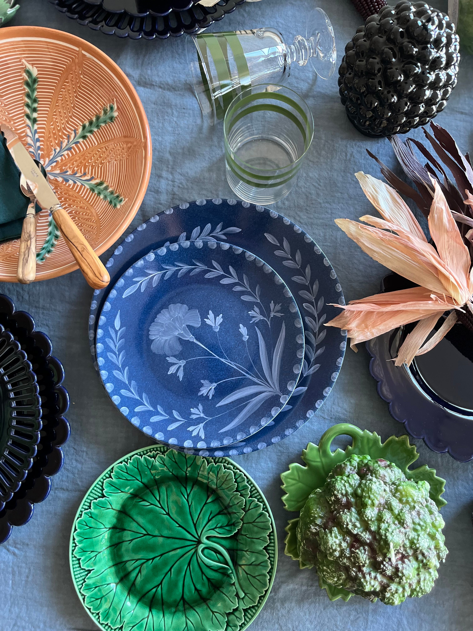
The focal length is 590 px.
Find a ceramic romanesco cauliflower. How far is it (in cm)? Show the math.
Pixel: (372, 531)
Edges: (316, 489), (434, 579)
Apparent span = sqrt((434 - 316)**2 + (579 - 489)**2) = 148 px
True span ~ 13.9 cm
Depth = focal length * true span / apparent span = 590 * 13.9 / 148 = 55.4 cm
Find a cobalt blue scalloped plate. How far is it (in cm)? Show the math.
Pixel: (289, 269)
Edges: (164, 212), (335, 380)
Apparent span = sqrt((335 - 164)**2 + (380 - 212)**2) = 240 px
True span ~ 24.1 cm
Depth = focal length * true span / apparent span = 590 * 24.1 / 240 = 59.2 cm
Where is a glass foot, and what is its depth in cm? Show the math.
Pixel: (322, 43)
Edges: (316, 7), (327, 78)
Apparent span = sqrt((327 - 316)**2 + (78 - 7)**2) = 72 px
True span ~ 7.6 cm
Depth = focal length * true span / apparent span = 590 * 7.6 / 72 = 62.3 cm
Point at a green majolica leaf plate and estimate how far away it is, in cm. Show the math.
Pixel: (327, 462)
Edges: (287, 510), (408, 440)
Apparent span = sqrt((408 - 287)**2 + (510 - 440)**2) = 140 px
True span ~ 14.5 cm
Depth = focal length * true span / apparent span = 590 * 14.5 / 140 = 61.1 cm
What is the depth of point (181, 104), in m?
0.632
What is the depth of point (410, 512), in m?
0.555
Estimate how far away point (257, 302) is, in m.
0.597
